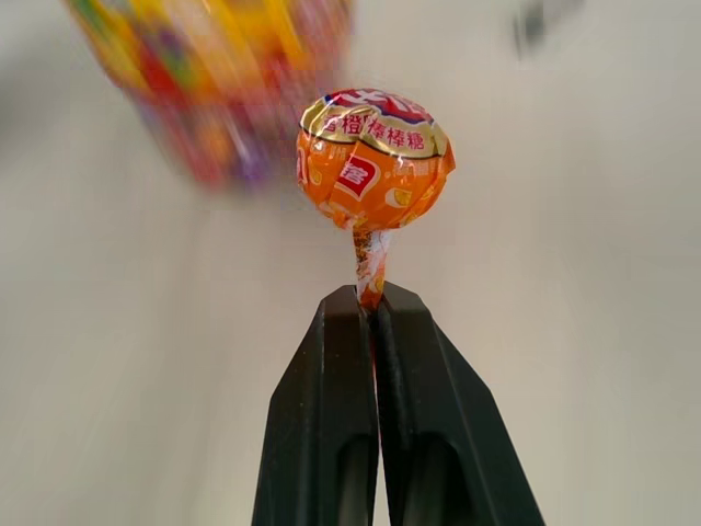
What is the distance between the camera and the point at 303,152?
0.303 feet

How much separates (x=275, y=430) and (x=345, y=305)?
1.18 inches

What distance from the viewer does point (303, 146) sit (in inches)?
3.64

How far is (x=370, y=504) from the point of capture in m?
0.063

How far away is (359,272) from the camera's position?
0.091m

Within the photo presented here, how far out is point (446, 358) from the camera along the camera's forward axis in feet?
0.228

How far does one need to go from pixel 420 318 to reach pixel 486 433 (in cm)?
2.4

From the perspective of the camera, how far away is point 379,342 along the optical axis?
3.11 inches

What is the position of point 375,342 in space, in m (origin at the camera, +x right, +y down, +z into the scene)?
(0.006, 0.015, 0.082)

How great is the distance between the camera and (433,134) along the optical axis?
9.2 cm

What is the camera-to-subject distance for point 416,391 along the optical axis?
0.063m

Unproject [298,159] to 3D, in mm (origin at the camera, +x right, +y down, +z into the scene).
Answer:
(-10, -23, 95)

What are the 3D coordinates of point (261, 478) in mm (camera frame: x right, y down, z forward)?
(-11, 29, 58)

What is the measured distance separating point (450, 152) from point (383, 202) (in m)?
0.021

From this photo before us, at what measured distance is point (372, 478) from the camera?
6.2cm
